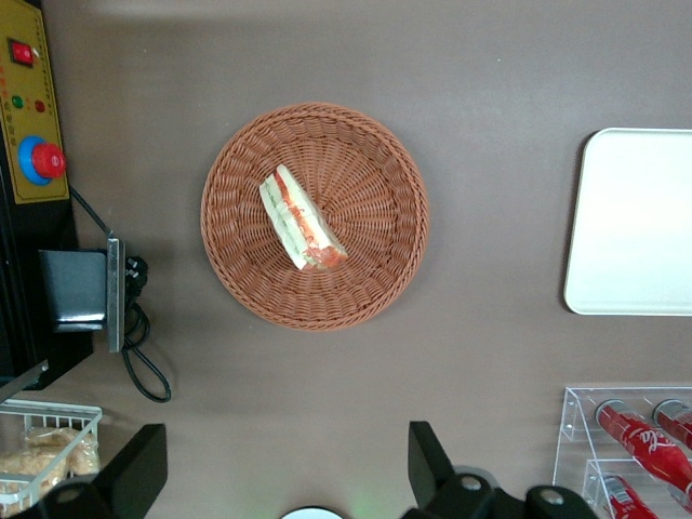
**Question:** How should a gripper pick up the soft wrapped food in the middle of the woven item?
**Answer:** Grip it gently by its sides so the filling isn't squashed.

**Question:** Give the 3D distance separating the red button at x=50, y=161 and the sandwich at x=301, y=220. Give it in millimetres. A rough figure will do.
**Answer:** Around 314 millimetres.

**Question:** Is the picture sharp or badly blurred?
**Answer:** Mostly sharp

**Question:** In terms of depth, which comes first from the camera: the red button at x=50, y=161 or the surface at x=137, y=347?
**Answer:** The red button at x=50, y=161.

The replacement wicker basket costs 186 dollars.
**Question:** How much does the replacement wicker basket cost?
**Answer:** 186 dollars

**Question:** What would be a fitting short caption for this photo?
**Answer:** Wrapped sandwich in a wicker basket

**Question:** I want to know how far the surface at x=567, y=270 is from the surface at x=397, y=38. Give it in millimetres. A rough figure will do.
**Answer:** Around 404 millimetres.

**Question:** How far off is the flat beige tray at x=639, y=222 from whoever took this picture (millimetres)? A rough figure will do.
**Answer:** Around 597 millimetres.

